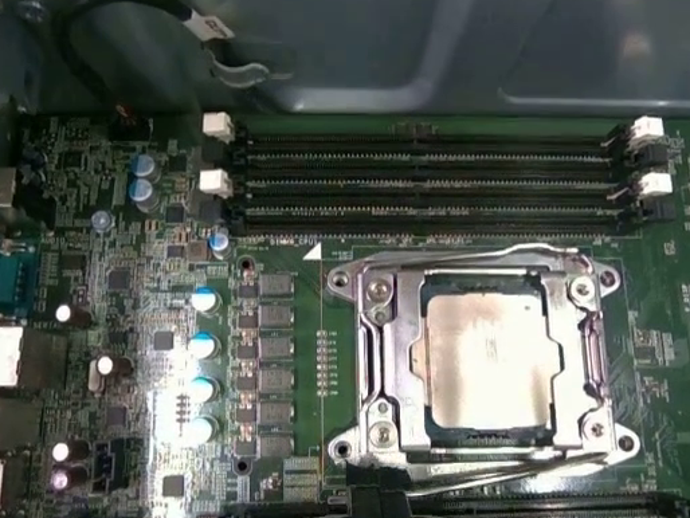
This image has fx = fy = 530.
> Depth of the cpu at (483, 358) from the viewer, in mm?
173 mm
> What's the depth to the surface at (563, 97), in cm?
19.7 cm
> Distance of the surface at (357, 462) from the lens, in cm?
16.8 cm
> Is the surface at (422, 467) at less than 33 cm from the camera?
Yes
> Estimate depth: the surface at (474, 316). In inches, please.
6.9 in
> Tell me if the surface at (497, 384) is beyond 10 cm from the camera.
Yes
